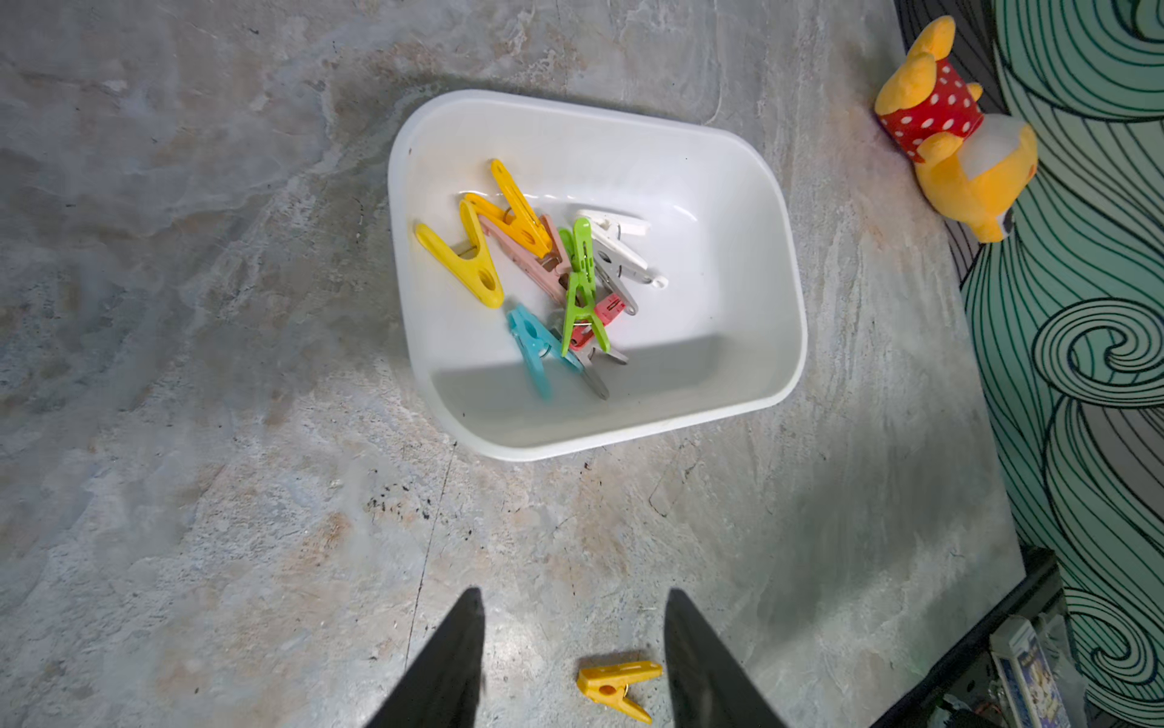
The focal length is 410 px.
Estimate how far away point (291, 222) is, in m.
0.214
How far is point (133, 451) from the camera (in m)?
0.179
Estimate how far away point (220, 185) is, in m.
0.203
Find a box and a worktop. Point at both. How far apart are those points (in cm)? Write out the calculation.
Box: pixel (711, 265), depth: about 32.7 cm
Worktop: pixel (188, 379), depth: about 18.9 cm
Difference across the image: about 30.1 cm
Depth difference = 32.7 - 18.9 = 13.8 cm
Total distance = sqrt(difference across the image^2 + depth difference^2) = sqrt(30.1^2 + 13.8^2) = 33.1 cm
